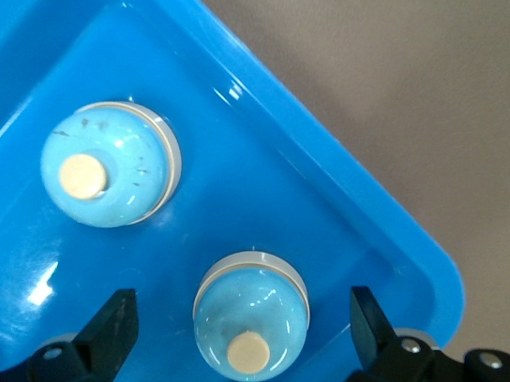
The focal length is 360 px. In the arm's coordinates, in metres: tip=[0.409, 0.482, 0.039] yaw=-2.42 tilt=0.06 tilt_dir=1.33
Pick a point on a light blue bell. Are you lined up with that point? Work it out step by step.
Light blue bell: pixel (251, 314)
Going straight down, the gripper lands at: (246, 278)
Error right in the picture ≈ 0.004 m
Error up in the picture ≈ -0.014 m
Picture right, in the arm's axes = (cos(yaw), sin(yaw)) = (cos(-2.42), sin(-2.42)) = (-0.751, -0.661)
Picture up, in the arm's axes = (-sin(yaw), cos(yaw)) = (0.661, -0.751)
Move = error right · picture right + error up · picture up = 0.004 · (-0.751, -0.661) + (-0.014) · (0.661, -0.751) = (-0.012, 0.008) m
Target = tip + move = (0.409, 0.482) + (-0.012, 0.008) = (0.397, 0.490) m
Length of the move = √((-0.012)² + 0.008²) = 0.014 m
Lined up (within 0.02 m)? 0.014 < 0.02, so yes
